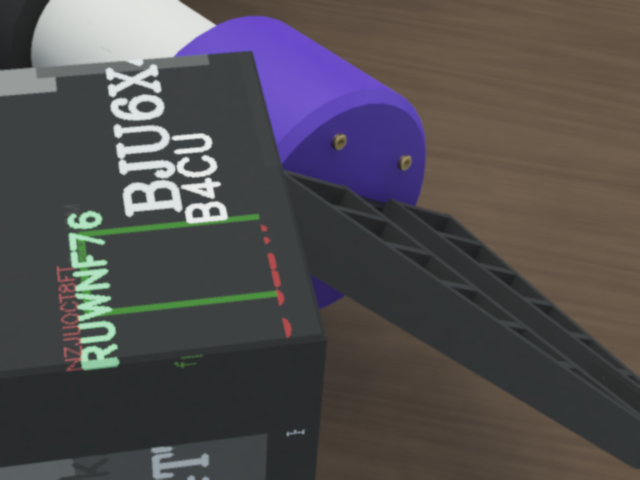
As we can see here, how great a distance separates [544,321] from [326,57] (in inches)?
4.06

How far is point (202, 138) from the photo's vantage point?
0.817ft

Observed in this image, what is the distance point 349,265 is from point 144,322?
0.485 feet

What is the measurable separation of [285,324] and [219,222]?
2.5cm

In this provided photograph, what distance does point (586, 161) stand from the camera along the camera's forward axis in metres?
0.55

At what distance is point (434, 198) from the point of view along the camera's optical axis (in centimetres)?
53.1

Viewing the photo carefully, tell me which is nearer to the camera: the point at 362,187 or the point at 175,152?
the point at 175,152

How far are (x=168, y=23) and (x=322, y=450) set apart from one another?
146 millimetres

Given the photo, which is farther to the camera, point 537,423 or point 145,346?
point 537,423

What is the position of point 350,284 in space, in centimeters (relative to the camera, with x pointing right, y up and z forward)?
(0.8, -1.2, 36.1)

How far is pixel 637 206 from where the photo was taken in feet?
1.75

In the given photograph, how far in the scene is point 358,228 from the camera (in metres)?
0.36

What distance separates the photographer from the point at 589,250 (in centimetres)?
51.6

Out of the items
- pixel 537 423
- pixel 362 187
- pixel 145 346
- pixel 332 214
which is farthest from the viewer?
pixel 537 423

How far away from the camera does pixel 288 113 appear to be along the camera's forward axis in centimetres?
38.8

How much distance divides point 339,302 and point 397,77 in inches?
5.13

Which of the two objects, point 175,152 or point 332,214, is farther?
point 332,214

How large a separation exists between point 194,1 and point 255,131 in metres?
0.37

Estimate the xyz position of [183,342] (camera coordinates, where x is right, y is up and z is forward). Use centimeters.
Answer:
(-2.1, -1.6, 21.6)

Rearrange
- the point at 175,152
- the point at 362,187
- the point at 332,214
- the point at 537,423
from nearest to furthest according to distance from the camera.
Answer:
the point at 175,152
the point at 332,214
the point at 362,187
the point at 537,423

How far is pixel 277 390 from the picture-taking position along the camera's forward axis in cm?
22.5

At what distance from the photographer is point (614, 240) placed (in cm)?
52.0

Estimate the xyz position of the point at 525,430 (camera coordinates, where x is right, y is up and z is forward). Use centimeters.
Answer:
(6.8, -6.3, 45.6)
